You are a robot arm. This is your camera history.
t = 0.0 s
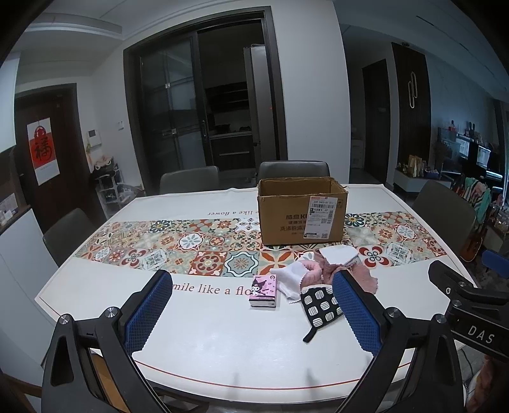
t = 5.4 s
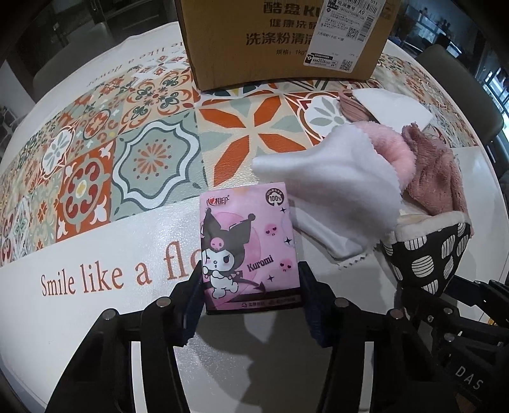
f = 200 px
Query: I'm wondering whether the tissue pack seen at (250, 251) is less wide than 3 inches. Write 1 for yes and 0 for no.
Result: 1
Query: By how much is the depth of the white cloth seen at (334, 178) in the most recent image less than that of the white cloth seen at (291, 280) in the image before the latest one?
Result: 11 inches
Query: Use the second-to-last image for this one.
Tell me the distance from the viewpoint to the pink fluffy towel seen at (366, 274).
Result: 15 inches
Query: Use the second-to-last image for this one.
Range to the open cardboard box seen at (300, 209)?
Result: 19 inches
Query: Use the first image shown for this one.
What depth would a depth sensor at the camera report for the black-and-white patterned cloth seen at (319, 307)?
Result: 13 inches
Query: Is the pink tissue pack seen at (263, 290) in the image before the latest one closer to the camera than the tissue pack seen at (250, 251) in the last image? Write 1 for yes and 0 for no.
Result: 0
